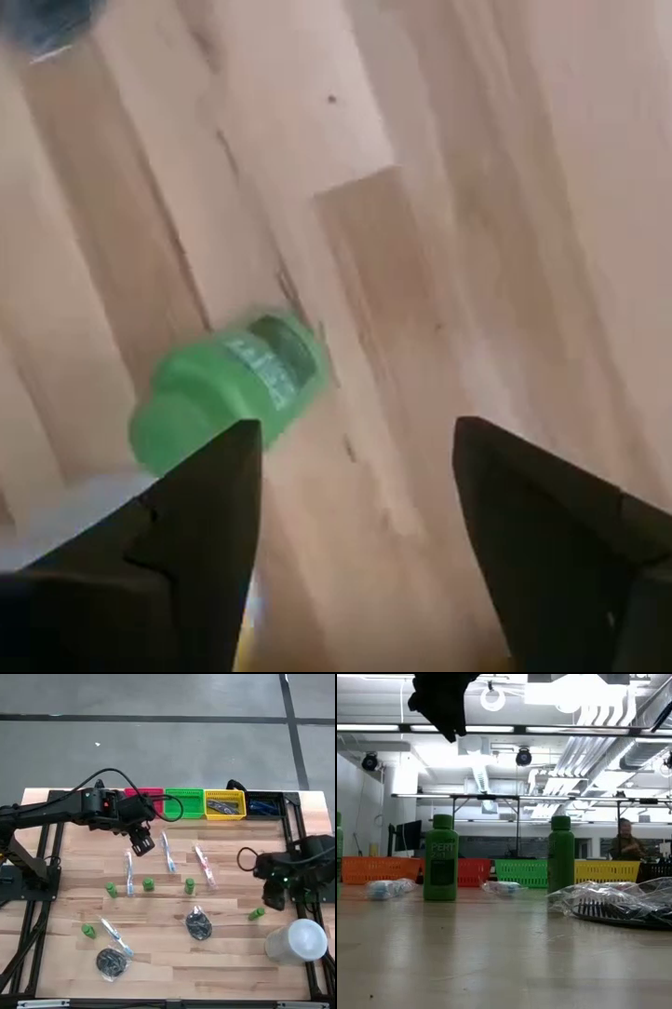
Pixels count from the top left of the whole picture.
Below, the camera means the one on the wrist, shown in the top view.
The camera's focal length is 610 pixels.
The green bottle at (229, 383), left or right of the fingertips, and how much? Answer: Estimate: 3.1 cm to the left.
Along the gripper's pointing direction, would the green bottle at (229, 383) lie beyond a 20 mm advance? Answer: Yep
